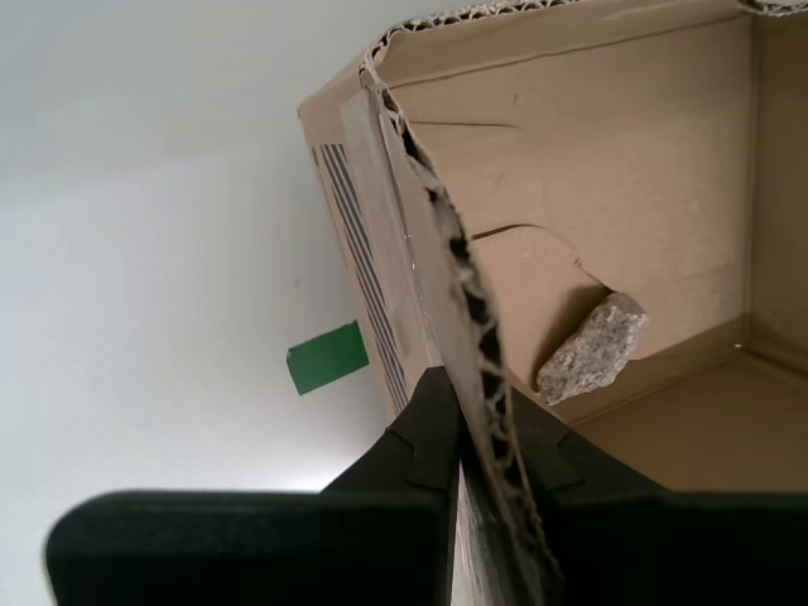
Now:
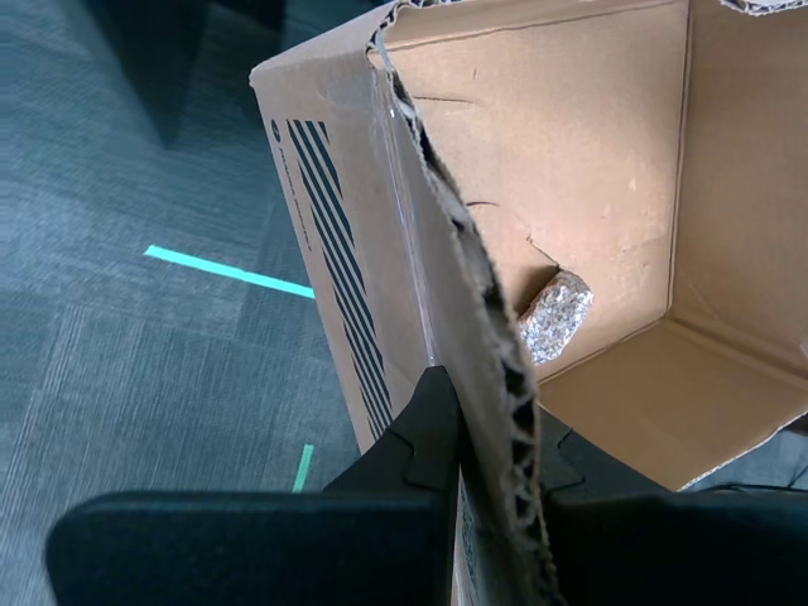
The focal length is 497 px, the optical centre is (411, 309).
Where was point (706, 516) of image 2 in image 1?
on the gripper
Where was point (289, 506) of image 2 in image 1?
on the gripper
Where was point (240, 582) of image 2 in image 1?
on the gripper
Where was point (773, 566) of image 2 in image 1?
on the gripper
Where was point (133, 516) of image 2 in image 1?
on the gripper
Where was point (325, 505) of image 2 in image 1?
on the gripper
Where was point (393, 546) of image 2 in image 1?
on the gripper
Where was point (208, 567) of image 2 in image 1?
on the gripper
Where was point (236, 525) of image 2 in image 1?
on the gripper
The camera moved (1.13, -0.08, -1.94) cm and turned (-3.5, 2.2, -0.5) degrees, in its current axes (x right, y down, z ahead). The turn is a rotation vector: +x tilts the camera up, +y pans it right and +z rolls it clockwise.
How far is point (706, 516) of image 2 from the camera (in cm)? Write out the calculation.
Match in image 1: it moves with the camera, so can't triangulate
Depth ≈ 3.4 cm
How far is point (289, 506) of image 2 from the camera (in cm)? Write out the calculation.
Match in image 1: it moves with the camera, so can't triangulate
Depth ≈ 3.3 cm
